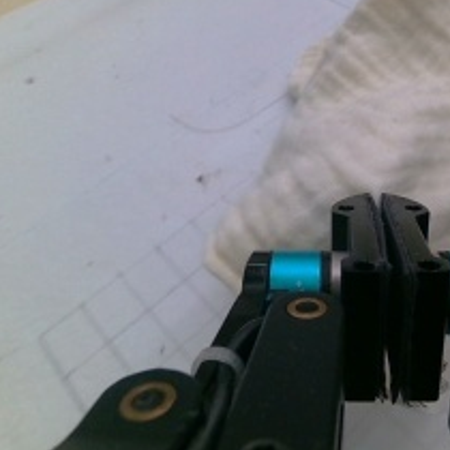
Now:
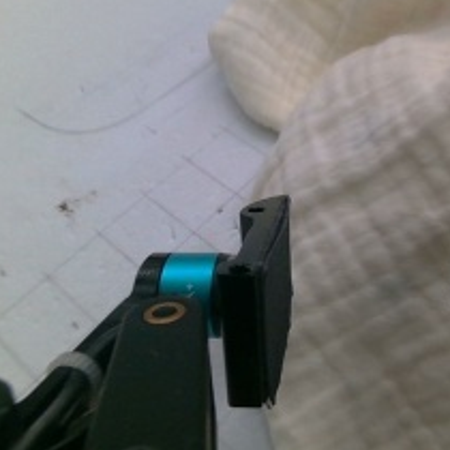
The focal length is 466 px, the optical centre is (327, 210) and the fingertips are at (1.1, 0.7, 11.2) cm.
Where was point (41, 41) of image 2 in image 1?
[184, 68]
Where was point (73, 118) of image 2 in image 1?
[206, 122]
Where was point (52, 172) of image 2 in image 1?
[192, 157]
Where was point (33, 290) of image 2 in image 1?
[182, 229]
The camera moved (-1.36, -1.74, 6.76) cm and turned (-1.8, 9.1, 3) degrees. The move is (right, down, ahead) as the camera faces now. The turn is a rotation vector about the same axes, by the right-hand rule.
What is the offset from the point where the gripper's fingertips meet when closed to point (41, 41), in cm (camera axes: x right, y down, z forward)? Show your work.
Same point in image 1: (184, 68)
Lens distortion: small
Corrected for the turn = (184, 68) rotated by (1.8, -9.1, -3) degrees = (88, 52)
Parallax in x = 88 - 41 = 47 px
Pixels from centre = 88 - 327 = -239 px
Depth = (focal length · move right - pixels from centre · move ahead) / parallax = (466 · (-1.36) - (-239) · 6.76) / 47 = (-633.76 - (-1615.64)) / 47 = 981.88 / 47 = 20.9 cm
Right of the camera ≈ -13.0 cm
Down from the camera ≈ -7.7 cm
From the fingertips = (right, down, depth) - fingertips = (-13.0, -7.7, 20.9) - (1.1, 0.7, 11.2) = (-14.1, -8.4, 9.7) cm
Between the fingers? no
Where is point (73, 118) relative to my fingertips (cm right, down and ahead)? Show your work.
Same point in image 1: (206, 122)
Lens distortion: small
Corrected for the turn = (206, 122) rotated by (1.8, -9.1, -3) degrees = (117, 110)
Parallax in x = 117 - 73 = 44 px
Pixels from centre = 117 - 327 = -210 px
Depth = (focal length · move right - pixels from centre · move ahead) / parallax = (466 · (-1.36) - (-210) · 6.76) / 44 = (-633.76 - (-1419.6)) / 44 = 785.84 / 44 = 17.9 cm
Right of the camera ≈ -9.9 cm
Down from the camera ≈ -3.6 cm
From the fingertips = (right, down, depth) - fingertips = (-9.9, -3.6, 17.9) - (1.1, 0.7, 11.2) = (-11.0, -4.3, 6.7) cm
Between the fingers? no
